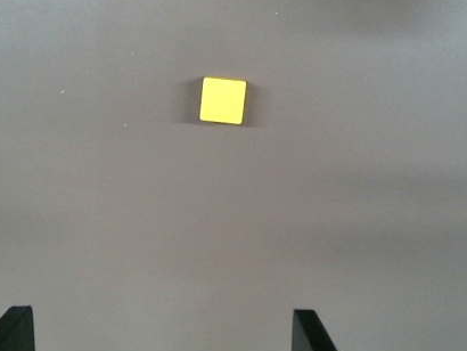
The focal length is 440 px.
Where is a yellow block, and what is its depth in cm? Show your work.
Position in the image: (222, 95)
Edge pixels: (220, 122), (225, 79)
Size in the image = √((225 − 220)² + (122 − 79)²) = 43 px
Physical size ≈ 4.9 cm
Depth = focal length × physical size / size in the image = 440 × 4.9 / 43 = 50.1 cm
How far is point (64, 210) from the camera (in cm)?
60.1
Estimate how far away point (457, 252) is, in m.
0.59
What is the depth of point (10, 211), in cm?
60.6
